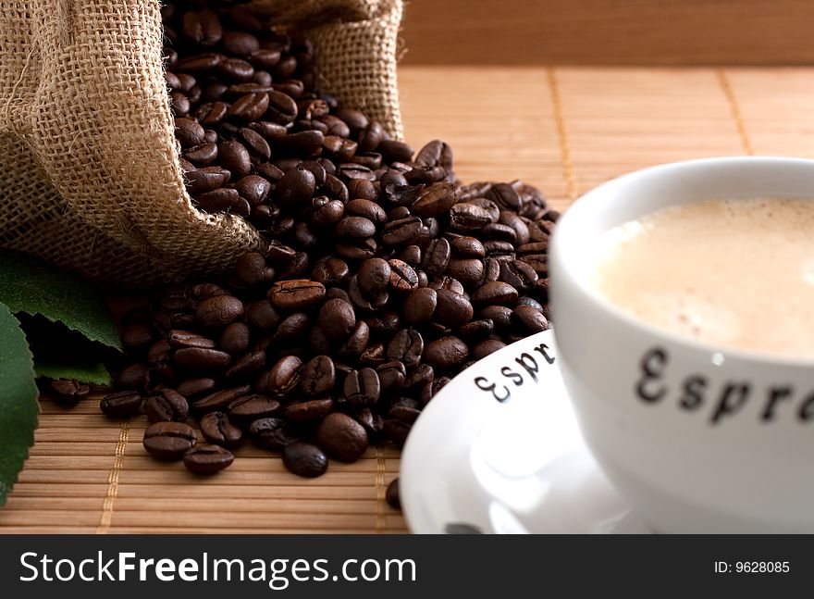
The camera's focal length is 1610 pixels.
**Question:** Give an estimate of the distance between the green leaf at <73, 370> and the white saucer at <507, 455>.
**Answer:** Roughly 113 mm.

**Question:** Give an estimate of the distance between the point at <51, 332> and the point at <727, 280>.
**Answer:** Roughly 175 mm.

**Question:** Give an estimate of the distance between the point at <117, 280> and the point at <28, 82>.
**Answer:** Roughly 61 mm.

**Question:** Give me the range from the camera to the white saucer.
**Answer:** About 328 mm from the camera.

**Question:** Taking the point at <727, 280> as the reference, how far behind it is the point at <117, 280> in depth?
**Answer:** Roughly 120 mm farther from the camera.

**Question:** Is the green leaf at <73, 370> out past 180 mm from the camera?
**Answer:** Yes

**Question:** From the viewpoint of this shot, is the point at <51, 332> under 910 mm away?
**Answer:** Yes

